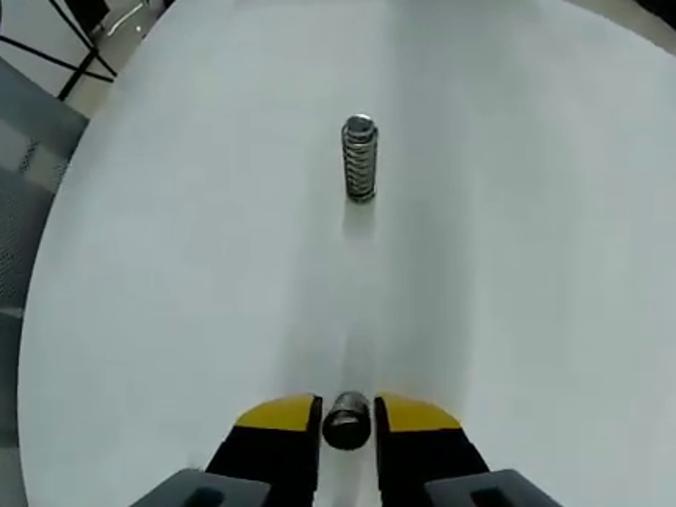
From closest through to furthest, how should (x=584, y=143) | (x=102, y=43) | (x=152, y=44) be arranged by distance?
(x=584, y=143) < (x=152, y=44) < (x=102, y=43)

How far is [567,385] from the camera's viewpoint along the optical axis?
0.452 feet

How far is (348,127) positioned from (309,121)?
83 mm

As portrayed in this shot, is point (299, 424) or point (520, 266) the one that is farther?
point (520, 266)

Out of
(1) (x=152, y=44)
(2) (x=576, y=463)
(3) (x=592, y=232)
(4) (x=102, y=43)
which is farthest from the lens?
(4) (x=102, y=43)

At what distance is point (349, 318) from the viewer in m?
0.159

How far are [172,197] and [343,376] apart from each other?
0.147 m

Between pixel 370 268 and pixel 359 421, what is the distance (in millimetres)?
84

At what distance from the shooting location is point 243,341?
0.158 m

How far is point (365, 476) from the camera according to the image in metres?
0.133

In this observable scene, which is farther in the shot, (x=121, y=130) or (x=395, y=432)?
(x=121, y=130)

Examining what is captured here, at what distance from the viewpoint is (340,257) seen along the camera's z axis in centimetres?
16.9

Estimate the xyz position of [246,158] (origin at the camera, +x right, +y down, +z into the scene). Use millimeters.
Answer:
(-57, -59, 194)

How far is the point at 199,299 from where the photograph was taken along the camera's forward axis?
16.7cm

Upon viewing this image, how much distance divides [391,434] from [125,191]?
219 mm

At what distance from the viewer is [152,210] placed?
18.7cm

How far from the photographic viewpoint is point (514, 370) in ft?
0.473

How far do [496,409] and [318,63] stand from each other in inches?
9.98

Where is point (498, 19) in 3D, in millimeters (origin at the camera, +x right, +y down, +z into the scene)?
(158, -233, 240)

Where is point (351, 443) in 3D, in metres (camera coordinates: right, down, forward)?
(0.004, 0.064, 0.098)

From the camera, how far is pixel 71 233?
0.618 ft

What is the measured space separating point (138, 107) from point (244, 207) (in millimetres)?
157

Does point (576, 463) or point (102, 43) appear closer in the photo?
point (576, 463)
